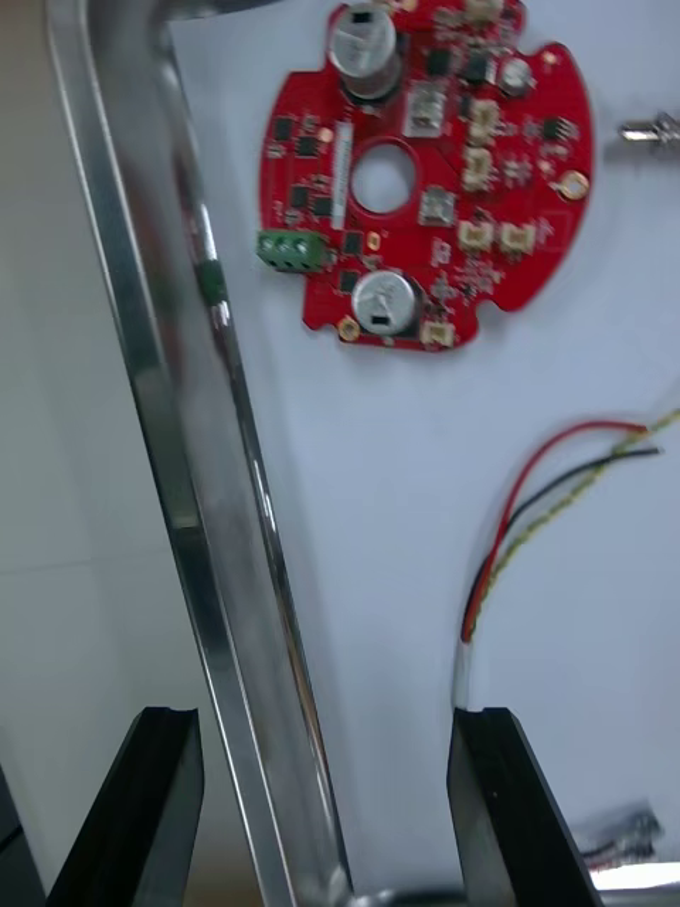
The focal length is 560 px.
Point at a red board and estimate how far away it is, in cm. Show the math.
Location: (527, 175)
Edges: (261, 175), (592, 175)
Size in the image = 592 - 261 = 331 px
True size ≈ 8.9 cm
Depth = focal length * true size / size in the image = 560 * 8.9 / 331 = 15.1 cm
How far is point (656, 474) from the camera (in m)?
0.168
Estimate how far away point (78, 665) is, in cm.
20.4
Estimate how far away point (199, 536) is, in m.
0.154
